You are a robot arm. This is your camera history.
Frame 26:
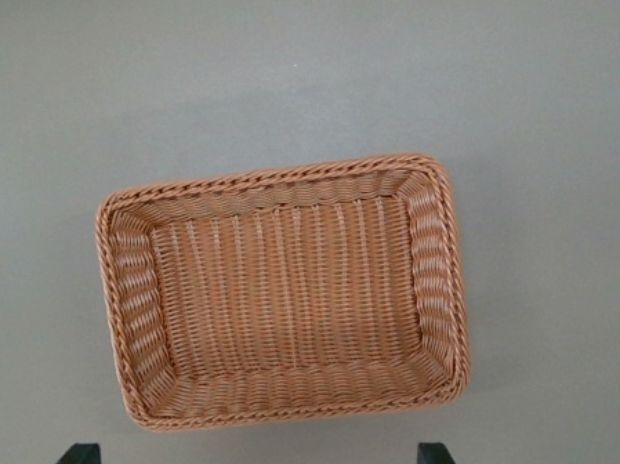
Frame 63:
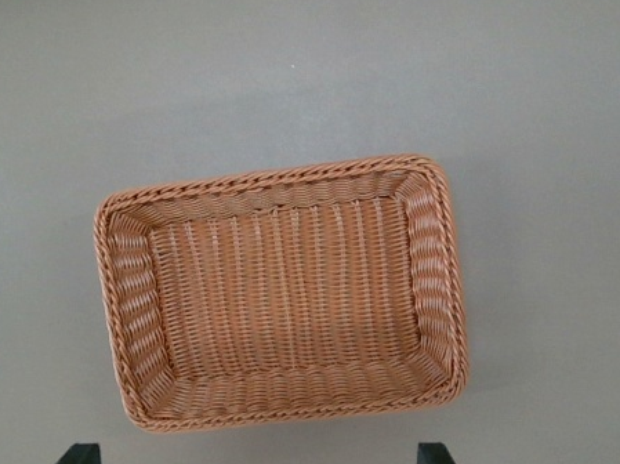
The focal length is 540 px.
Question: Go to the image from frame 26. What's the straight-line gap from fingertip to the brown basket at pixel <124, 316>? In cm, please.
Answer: Distance from the claw tips to the brown basket at pixel <124, 316> is estimated at 39.9cm.

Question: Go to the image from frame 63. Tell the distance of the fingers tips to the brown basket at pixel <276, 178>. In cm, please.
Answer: The straight-line distance between the gripper tips and the brown basket at pixel <276, 178> is 36.8cm.

